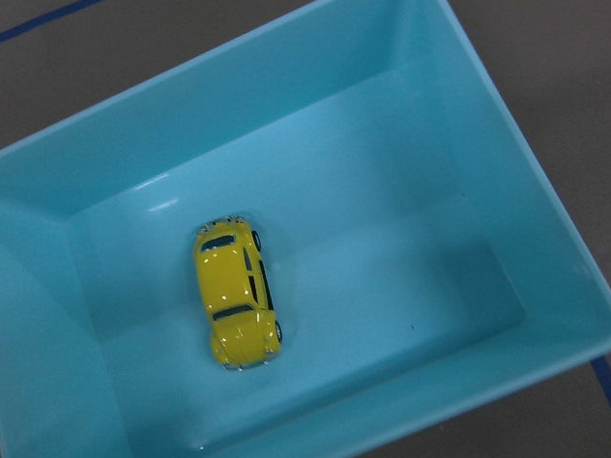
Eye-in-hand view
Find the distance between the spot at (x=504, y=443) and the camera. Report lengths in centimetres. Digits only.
30.1
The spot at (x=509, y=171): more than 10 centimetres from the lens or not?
Yes.
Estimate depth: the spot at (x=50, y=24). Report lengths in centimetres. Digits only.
40.6
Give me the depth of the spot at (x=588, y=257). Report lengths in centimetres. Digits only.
22.3
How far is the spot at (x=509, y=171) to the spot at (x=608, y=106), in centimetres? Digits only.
13.6
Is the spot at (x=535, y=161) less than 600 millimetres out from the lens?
Yes.
